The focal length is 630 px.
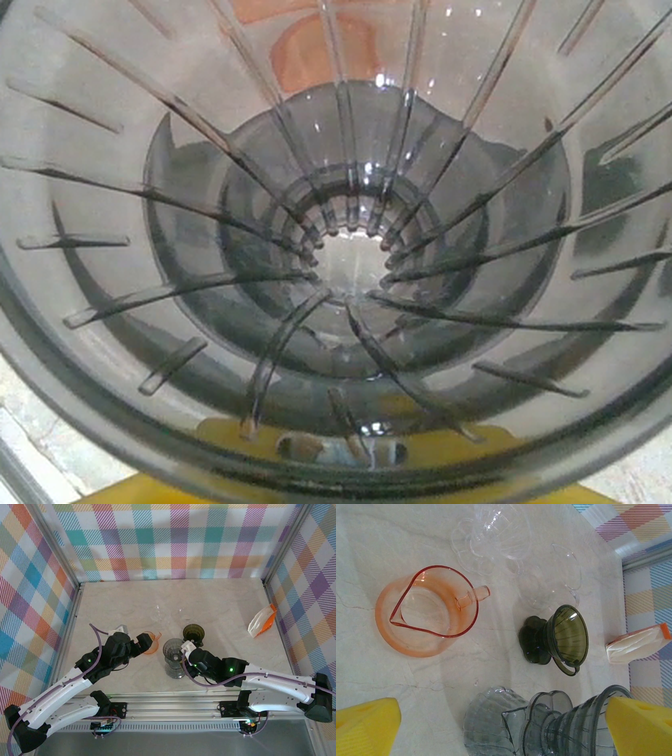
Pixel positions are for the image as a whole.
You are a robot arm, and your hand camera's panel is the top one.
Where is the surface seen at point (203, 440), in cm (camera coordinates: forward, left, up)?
(6.7, 1.4, -2.0)

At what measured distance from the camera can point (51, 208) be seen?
0.086 m

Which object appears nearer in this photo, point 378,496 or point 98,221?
point 378,496

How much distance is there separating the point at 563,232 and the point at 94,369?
74 millimetres

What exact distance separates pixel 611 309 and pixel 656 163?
0.023m

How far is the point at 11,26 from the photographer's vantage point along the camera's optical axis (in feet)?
0.266

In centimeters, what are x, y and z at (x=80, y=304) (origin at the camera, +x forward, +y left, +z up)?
(7.9, 3.3, -0.7)

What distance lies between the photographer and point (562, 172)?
107 mm

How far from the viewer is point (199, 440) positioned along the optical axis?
6.7 cm

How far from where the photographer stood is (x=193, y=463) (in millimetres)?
64

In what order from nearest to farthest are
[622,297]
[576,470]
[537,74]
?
[576,470] < [622,297] < [537,74]

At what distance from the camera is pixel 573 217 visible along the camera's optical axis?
103 millimetres

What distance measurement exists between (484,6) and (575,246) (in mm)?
44

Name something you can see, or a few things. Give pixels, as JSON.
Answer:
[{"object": "smoke-grey dripper", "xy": [362, 152]}]

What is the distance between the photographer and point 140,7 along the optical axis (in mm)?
97

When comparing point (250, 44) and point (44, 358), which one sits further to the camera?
point (250, 44)

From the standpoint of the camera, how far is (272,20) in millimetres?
112

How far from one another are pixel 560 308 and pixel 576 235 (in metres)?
0.014
